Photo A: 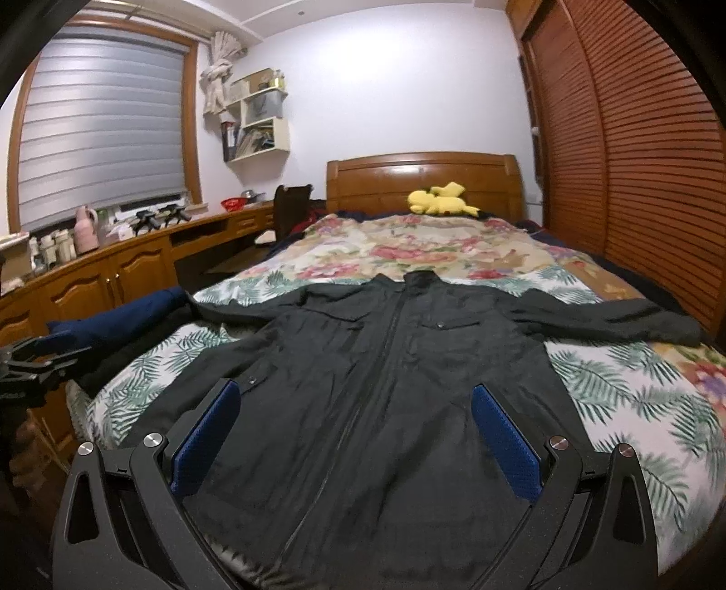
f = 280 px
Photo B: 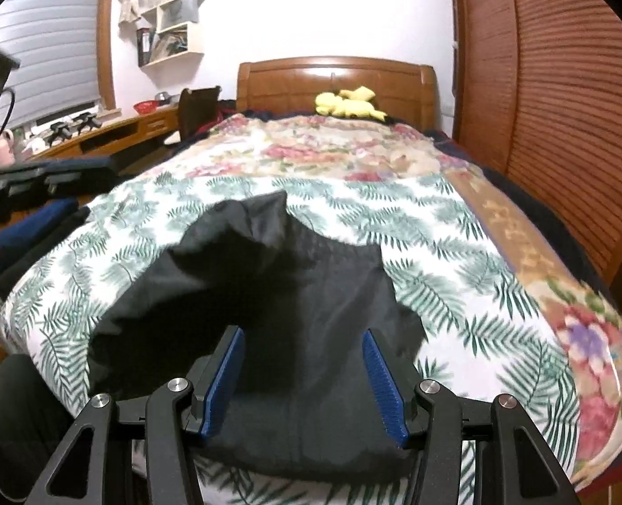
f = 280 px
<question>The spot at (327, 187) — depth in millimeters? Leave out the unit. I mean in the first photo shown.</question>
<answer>2092</answer>
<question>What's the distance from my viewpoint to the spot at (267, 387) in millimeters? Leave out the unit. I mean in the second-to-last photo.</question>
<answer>351</answer>
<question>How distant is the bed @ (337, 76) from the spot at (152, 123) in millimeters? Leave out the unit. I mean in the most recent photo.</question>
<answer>1374</answer>
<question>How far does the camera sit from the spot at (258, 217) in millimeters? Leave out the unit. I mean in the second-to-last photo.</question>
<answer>2003</answer>
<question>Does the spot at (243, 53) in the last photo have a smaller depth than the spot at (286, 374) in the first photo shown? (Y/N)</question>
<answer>N</answer>
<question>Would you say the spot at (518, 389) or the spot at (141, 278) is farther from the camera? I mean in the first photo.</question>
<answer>spot at (141, 278)</answer>
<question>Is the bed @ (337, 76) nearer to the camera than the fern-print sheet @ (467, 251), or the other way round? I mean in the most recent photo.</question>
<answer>fern-print sheet</answer>
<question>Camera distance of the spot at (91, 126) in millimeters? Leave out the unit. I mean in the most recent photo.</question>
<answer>1190</answer>
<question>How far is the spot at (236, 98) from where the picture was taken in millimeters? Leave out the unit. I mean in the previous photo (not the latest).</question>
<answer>1862</answer>
